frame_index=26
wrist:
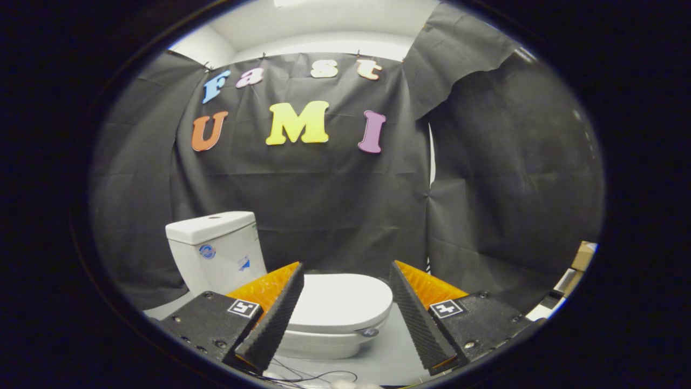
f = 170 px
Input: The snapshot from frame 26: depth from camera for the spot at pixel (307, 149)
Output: 1.023 m
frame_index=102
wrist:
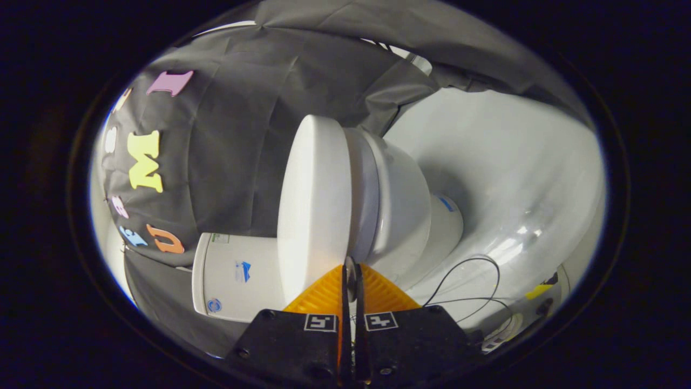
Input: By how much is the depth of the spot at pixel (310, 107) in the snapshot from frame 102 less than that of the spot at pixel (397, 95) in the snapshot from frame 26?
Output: 0.250 m
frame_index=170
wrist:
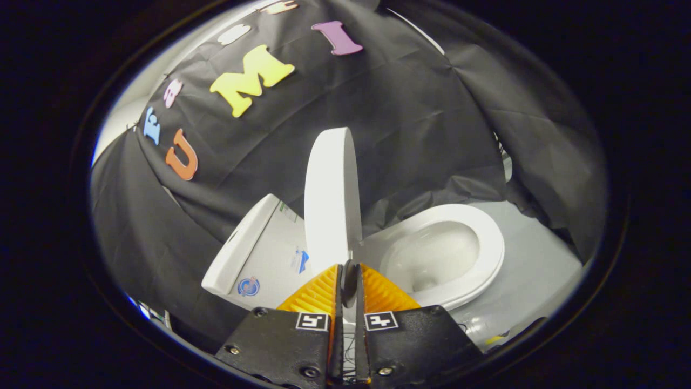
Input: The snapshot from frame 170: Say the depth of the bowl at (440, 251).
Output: 0.439 m
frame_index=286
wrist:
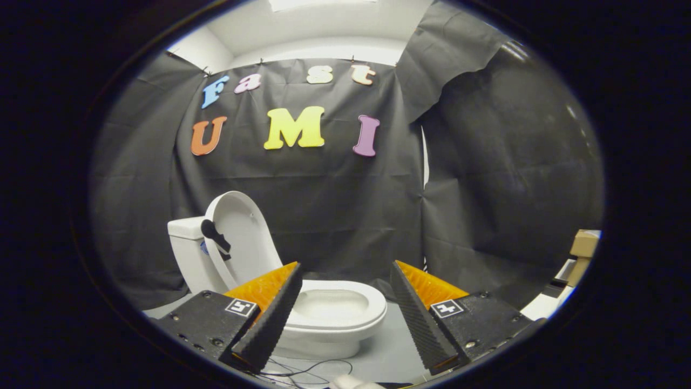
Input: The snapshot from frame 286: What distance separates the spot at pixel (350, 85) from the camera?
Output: 1.018 m
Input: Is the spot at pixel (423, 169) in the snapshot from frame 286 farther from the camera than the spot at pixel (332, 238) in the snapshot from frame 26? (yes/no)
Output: no
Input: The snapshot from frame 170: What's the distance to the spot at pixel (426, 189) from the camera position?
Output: 1.031 m
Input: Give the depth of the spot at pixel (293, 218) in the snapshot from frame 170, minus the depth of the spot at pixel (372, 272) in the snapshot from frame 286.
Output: -0.636 m
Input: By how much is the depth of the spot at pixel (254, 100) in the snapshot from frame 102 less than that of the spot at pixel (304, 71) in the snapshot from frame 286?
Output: 0.348 m
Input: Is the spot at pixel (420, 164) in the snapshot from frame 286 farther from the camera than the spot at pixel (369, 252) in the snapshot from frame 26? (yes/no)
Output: no
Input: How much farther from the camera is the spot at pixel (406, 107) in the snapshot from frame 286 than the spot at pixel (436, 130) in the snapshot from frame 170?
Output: 0.203 m
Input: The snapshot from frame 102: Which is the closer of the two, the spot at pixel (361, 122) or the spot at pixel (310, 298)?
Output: the spot at pixel (310, 298)
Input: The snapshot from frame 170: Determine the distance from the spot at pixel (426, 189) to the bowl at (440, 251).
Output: 0.677 m
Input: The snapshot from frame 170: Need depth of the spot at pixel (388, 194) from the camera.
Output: 1.064 m
